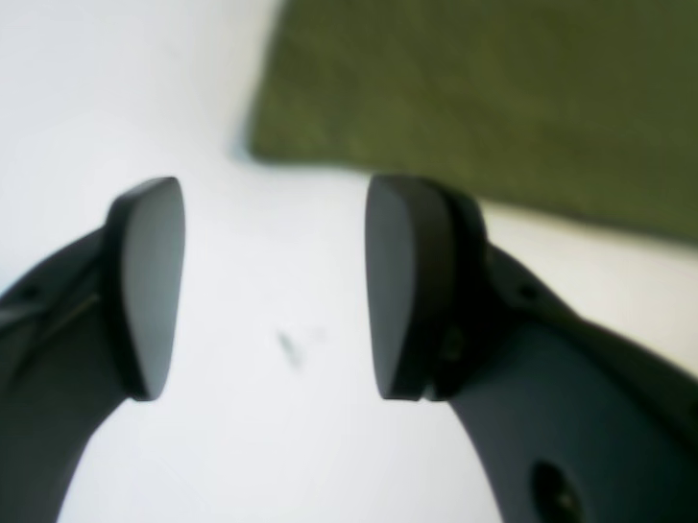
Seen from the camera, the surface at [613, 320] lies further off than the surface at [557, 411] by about 13.2 centimeters.
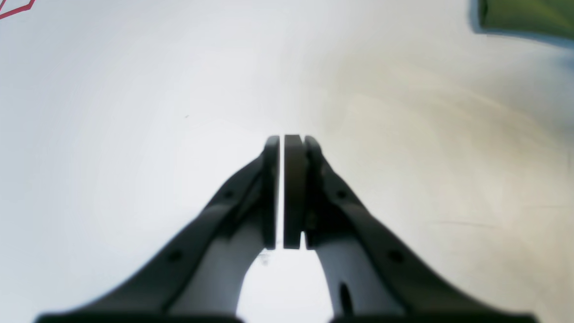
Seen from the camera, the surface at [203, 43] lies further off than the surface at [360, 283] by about 17.9 centimeters.
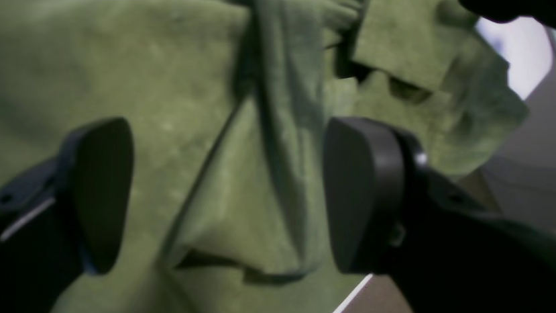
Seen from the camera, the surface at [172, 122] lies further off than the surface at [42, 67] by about 3.9 centimeters.
